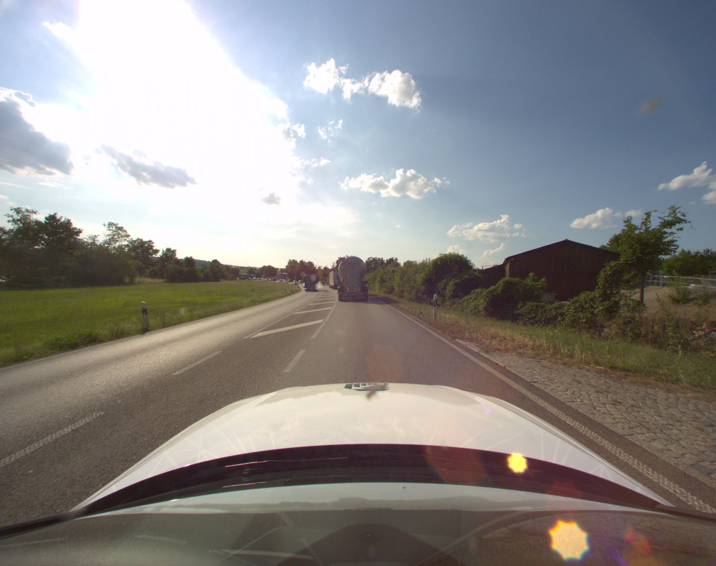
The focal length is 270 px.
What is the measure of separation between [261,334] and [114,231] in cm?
7460

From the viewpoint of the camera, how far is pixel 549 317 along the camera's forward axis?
9.35m

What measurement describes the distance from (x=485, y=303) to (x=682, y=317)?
5.62 metres

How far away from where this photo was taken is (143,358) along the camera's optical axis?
5789 mm

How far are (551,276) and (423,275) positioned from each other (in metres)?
25.4

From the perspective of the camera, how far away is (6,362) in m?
5.69

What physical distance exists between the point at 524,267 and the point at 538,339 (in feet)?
109

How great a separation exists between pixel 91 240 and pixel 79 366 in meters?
74.2

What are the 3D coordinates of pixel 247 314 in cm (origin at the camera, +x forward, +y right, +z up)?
(1399, -604, -171)

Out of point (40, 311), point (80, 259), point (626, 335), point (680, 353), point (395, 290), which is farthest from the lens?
point (80, 259)

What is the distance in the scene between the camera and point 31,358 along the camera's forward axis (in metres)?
6.05

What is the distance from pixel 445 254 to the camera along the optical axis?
17.4 metres

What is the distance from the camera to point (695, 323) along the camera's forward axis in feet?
19.5

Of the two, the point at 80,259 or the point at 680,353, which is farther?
the point at 80,259

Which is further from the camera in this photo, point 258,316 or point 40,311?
point 40,311

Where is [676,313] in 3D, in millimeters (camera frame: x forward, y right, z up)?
(6290, 7359, -743)

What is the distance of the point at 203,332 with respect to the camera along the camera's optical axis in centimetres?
878

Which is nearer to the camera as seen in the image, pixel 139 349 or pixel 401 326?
pixel 139 349

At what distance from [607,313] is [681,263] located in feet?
167

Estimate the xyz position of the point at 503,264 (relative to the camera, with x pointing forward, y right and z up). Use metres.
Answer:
(45.63, 23.91, 2.82)

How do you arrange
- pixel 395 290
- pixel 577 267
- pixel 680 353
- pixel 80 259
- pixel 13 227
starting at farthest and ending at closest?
pixel 80 259 → pixel 13 227 → pixel 577 267 → pixel 395 290 → pixel 680 353

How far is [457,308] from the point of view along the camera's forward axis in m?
14.6

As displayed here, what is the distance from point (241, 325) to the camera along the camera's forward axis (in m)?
10.2
